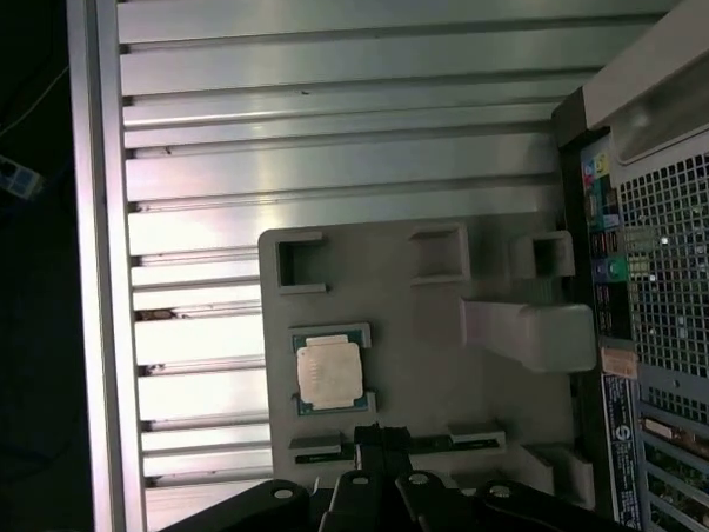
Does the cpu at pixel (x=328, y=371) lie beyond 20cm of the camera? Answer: Yes
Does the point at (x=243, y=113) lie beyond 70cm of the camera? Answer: No
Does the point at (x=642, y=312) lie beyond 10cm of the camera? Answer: Yes
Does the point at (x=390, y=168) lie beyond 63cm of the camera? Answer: No
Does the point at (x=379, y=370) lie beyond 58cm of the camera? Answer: No
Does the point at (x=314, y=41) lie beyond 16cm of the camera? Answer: Yes
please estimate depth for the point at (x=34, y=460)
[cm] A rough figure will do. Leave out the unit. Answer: 112
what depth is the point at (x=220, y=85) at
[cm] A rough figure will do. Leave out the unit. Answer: 35
